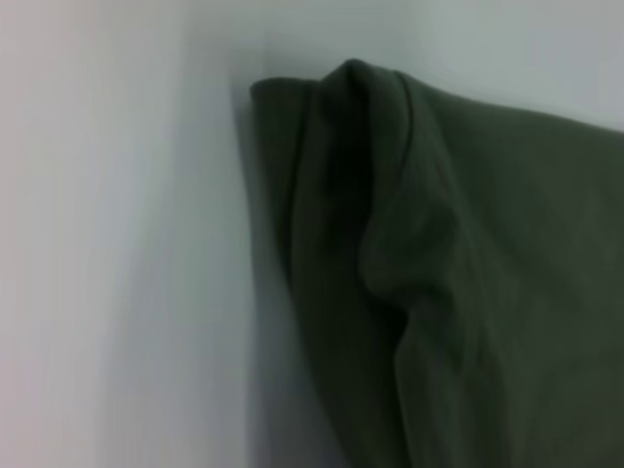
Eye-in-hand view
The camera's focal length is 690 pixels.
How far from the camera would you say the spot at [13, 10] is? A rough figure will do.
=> 15cm
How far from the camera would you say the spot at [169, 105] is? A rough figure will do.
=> 17cm
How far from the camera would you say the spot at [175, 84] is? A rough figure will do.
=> 18cm
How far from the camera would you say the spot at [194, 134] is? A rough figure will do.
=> 18cm
